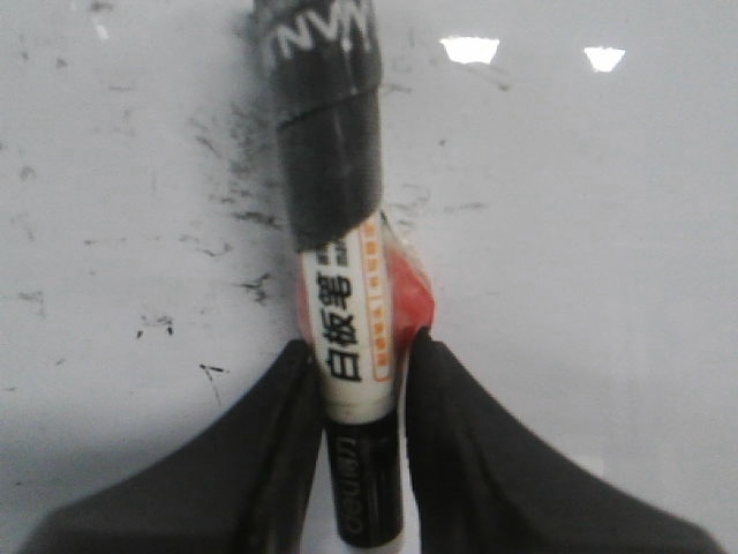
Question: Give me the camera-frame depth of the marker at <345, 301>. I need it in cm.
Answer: Its depth is about 10.5 centimeters.

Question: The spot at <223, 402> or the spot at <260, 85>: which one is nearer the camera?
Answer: The spot at <260, 85> is nearer the lens.

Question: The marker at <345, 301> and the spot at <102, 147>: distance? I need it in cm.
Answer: Roughly 6.1 centimeters in a straight line.

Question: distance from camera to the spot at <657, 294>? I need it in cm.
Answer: Close to 13.1 centimeters.

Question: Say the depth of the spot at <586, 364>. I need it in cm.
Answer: The camera is 13.6 centimeters from the spot at <586, 364>.

